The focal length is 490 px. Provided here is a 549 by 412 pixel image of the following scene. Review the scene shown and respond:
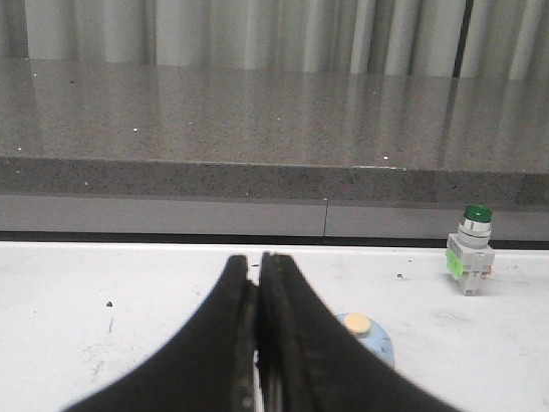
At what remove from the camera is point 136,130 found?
0.594 metres

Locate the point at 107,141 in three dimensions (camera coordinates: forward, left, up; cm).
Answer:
(54.6, 18.7, 7.3)

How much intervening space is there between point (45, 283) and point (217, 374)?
1.442ft

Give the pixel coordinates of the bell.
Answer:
(365,337)

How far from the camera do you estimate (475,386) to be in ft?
1.231

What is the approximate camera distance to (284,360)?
0.272 ft

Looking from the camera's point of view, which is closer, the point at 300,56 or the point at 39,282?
the point at 39,282

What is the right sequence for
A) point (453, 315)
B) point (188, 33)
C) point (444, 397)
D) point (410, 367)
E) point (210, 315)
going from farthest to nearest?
1. point (188, 33)
2. point (453, 315)
3. point (410, 367)
4. point (444, 397)
5. point (210, 315)

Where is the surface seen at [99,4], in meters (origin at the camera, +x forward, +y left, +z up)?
(1.022, 0.371, 0.428)

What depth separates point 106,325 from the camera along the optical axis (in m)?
0.409

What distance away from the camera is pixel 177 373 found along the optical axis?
0.070 m

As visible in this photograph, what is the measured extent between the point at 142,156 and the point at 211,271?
5.49 inches

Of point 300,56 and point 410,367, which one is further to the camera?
point 300,56

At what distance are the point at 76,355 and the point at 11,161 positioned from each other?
22.4 centimetres

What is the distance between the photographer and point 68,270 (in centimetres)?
47.8

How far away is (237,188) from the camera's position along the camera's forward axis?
1.693 feet

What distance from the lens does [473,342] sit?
420mm

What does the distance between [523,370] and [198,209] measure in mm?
332
